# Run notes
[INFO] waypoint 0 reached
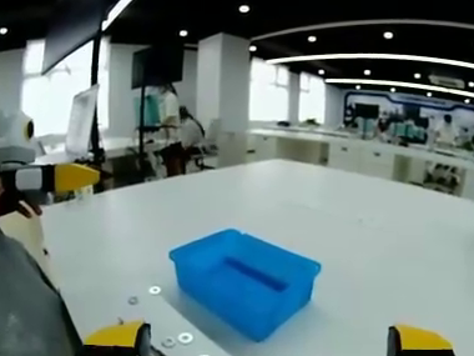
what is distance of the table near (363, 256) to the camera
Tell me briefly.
Close to 0.41m.
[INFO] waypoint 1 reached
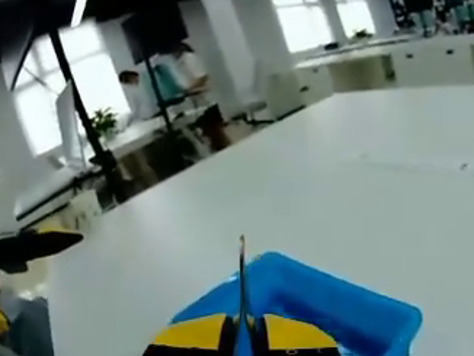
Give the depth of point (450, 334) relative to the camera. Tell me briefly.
0.18m or so.
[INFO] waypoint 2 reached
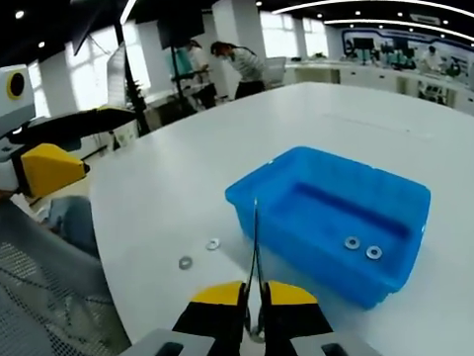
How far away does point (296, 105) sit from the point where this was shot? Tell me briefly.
Maybe 0.63m.
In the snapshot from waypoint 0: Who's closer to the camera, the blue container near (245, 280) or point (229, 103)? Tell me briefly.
It looks like the blue container near (245, 280) is nearer.
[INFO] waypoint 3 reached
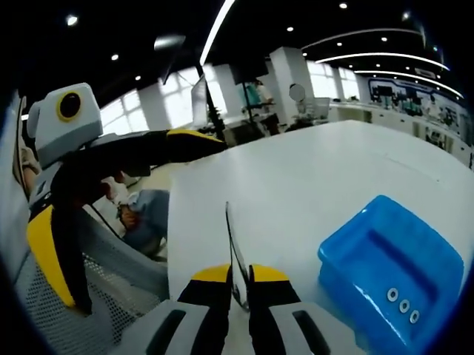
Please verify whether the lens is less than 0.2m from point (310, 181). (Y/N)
N
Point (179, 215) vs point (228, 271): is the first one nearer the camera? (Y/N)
N
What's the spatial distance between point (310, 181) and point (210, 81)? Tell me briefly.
It comes to 4.33m.
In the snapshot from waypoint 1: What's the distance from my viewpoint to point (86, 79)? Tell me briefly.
Maybe 3.79m.
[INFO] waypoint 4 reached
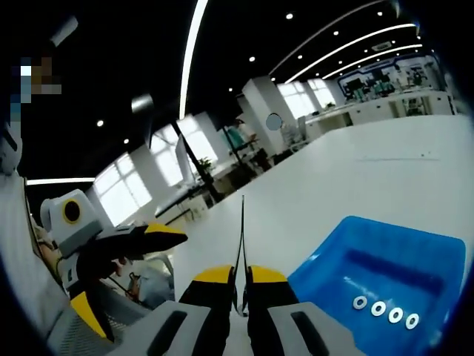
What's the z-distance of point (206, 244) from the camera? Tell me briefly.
0.39m or so.
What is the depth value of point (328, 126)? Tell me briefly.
It's about 2.62m away.
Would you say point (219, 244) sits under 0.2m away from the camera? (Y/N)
N
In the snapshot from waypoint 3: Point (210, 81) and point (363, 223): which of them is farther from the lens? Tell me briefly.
Point (210, 81) is the more distant one.
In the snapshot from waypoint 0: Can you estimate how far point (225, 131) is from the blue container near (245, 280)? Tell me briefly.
About 4.04m, straight-line.
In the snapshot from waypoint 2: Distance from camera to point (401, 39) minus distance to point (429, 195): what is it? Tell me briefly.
The gap is 2.90m.
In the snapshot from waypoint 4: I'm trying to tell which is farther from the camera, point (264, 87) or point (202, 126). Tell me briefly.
Point (202, 126) is the farther one.
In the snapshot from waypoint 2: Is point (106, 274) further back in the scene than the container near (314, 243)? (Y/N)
Y
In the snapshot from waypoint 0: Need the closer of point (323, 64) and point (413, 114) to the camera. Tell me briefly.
Point (413, 114) is closer to the camera.
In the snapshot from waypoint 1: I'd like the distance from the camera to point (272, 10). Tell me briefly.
The depth is 4.00m.
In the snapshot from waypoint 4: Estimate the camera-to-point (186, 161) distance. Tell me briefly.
Close to 0.71m.
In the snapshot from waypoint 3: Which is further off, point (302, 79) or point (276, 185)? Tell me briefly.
Looks like point (302, 79).
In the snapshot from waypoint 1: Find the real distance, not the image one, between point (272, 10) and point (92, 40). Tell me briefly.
Somewhere around 2.67m.
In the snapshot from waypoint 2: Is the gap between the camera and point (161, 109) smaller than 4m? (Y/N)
Y
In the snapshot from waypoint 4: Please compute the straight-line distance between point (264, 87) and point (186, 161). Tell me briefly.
Around 3.86m, point to point.
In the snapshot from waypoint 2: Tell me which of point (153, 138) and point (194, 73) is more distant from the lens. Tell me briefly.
Point (194, 73) sits farther back.
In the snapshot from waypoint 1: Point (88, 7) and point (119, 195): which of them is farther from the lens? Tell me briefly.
My answer is point (88, 7).
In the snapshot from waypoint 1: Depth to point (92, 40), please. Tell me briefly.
Depth: 3.75m.
